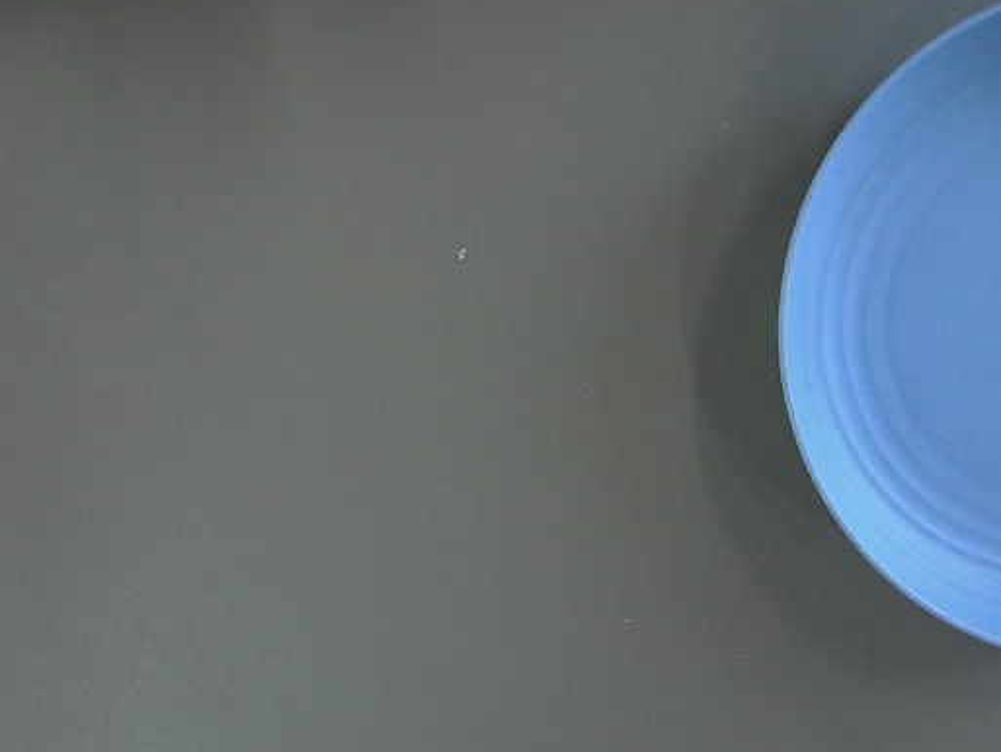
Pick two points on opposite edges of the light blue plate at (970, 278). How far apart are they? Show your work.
Real span ≈ 20.3 cm
Edge pixels: (967, 20), (967, 629)
Apparent span = 629 − 20 = 609 px
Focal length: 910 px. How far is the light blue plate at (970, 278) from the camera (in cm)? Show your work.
Distance = focal length × real span ÷ apparent span = 910 × 20.3 ÷ 609 = 30.3 cm
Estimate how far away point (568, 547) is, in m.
0.336
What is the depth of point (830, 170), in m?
0.309
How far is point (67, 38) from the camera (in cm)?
33.1
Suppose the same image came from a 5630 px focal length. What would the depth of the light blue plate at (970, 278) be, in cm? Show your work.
Distance = focal length × real span ÷ apparent span = 5630 × 20.3 ÷ 609 = 187.7 cm
